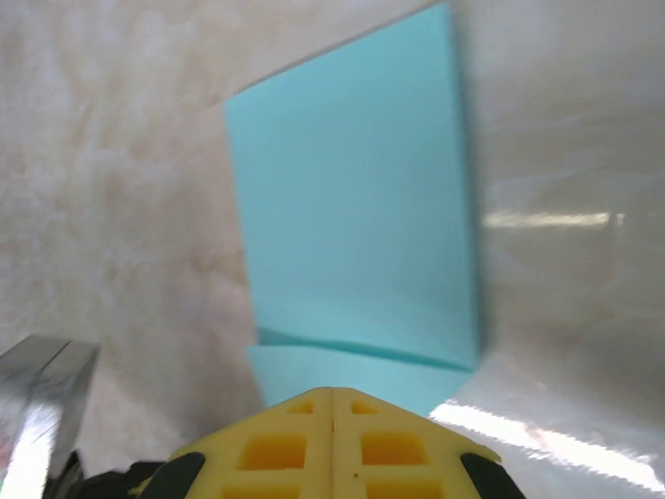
the spot at (x=478, y=22) depth from viewpoint (cm): 10.7
the spot at (x=491, y=359) distance from the spot at (x=357, y=365) (cm): 4.7
the spot at (x=210, y=408) observed depth (cm): 20.1
farther from viewpoint the spot at (x=348, y=142) vs the spot at (x=491, y=359): spot at (x=348, y=142)
the spot at (x=357, y=365) camera depth (cm): 14.3
